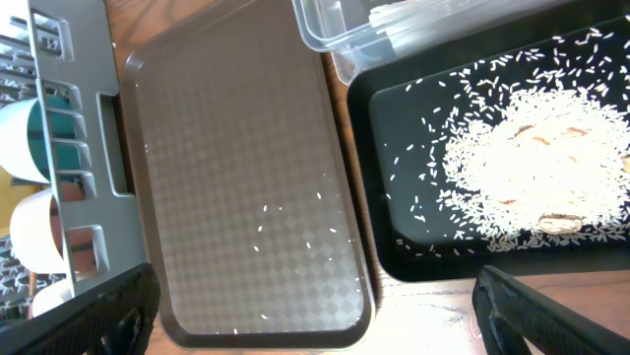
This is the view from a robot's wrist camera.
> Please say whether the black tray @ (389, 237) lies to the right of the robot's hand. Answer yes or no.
Yes.
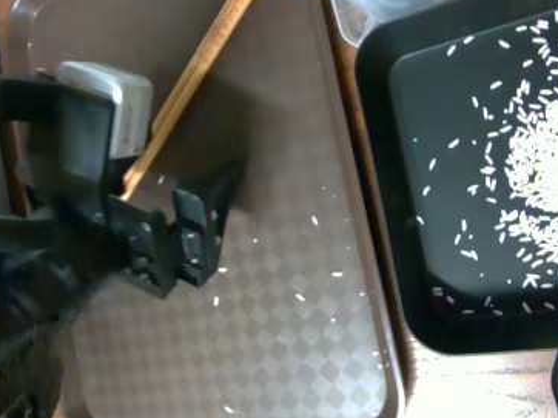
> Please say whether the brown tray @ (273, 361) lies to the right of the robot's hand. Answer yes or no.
No.
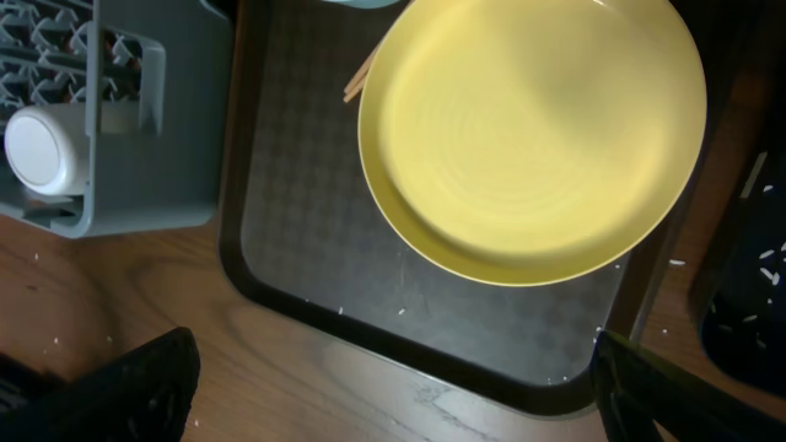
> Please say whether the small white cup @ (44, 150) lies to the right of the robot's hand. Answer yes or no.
No.
